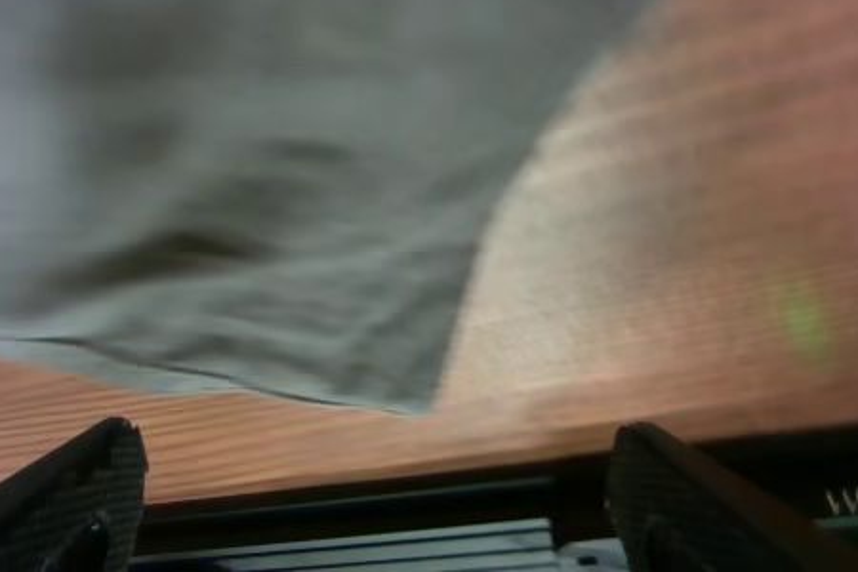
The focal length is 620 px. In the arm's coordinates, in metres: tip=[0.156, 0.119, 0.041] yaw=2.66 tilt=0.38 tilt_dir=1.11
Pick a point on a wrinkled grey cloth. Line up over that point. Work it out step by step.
Wrinkled grey cloth: at (163, 105)
Going straight down, the gripper lands at: (374, 215)
Error right in the image: about -0.038 m
Error up in the image: about 0.026 m
Image right, in the arm's axes = (cos(yaw), sin(yaw)) = (cos(2.66), sin(2.66)) = (-0.886, 0.463)
Image up, in the arm's axes = (-sin(yaw), cos(yaw)) = (-0.463, -0.886)
Move = error right * image right + error up * image up = -0.038 * (-0.886, 0.463) + 0.026 * (-0.463, -0.886) = (0.022, -0.041) m
New position = tip + move = (0.156, 0.119) + (0.022, -0.041) = (0.178, 0.078) m
Length of the move = sqrt(0.022^2 + (-0.041)^2) = 0.047 m
Already lined up (within 0.02 m)? 0.047 >= 0.02, so no
